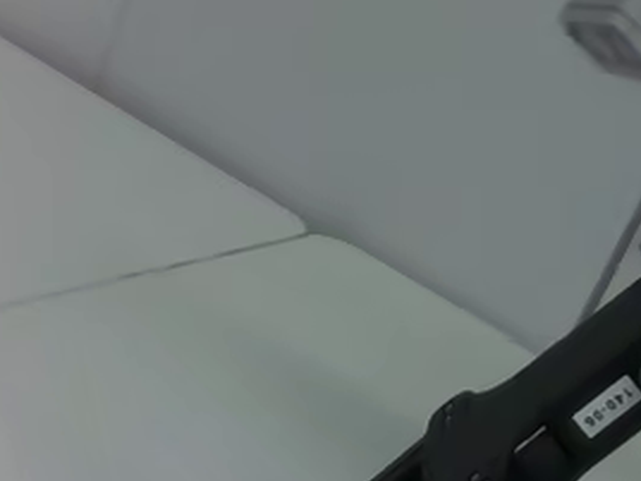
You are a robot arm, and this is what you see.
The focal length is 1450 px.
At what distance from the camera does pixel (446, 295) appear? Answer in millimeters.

Approx. 900 millimeters

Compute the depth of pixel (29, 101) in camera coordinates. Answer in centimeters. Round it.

Approx. 92 centimeters

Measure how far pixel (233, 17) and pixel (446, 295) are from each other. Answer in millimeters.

Approx. 224 millimeters

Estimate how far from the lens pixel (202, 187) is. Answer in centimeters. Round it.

Approx. 91 centimeters

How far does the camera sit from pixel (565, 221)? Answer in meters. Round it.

Approx. 0.86 meters

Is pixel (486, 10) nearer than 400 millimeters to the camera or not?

Nope

